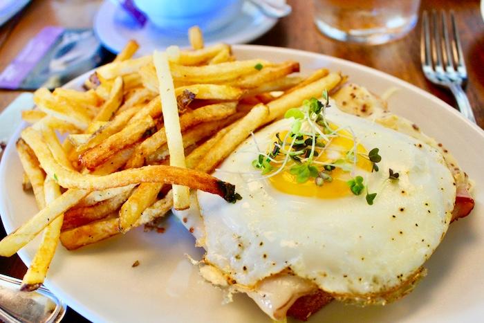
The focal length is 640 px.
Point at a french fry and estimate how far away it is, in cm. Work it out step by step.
Location: (126, 173)
Endpoints: (39, 161), (238, 196)
Size in the image = √((238 − 39)² + (196 − 161)²) = 202 px
Physical size ≈ 8.8 cm
Distance from the camera = focal length × physical size ÷ size in the image = 640 × 8.8 ÷ 202 = 27.9 cm
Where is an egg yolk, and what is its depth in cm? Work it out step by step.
Location: (336, 173)
Endpoints: (281, 191), (365, 149)
Size in the image = √((365 − 281)² + (191 − 149)²) = 94 px
Physical size ≈ 4.1 cm
Distance from the camera = focal length × physical size ÷ size in the image = 640 × 4.1 ÷ 94 = 27.9 cm
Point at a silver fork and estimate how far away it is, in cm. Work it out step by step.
Location: (444, 59)
Endpoints: (426, 12), (474, 122)
Size in the image = √((474 − 426)² + (122 − 12)²) = 120 px
Physical size ≈ 8.0 cm
Distance from the camera = focal length × physical size ÷ size in the image = 640 × 8.0 ÷ 120 = 42.7 cm
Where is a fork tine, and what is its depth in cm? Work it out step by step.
Location: (457, 47)
Endpoints: (451, 10), (464, 77)
Size in the image = √((464 − 451)² + (77 − 10)²) = 68 px
Physical size ≈ 4.5 cm
Distance from the camera = focal length × physical size ÷ size in the image = 640 × 4.5 ÷ 68 = 42.4 cm
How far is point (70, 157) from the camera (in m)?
0.332
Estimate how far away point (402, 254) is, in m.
0.266
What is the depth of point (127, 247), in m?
0.314
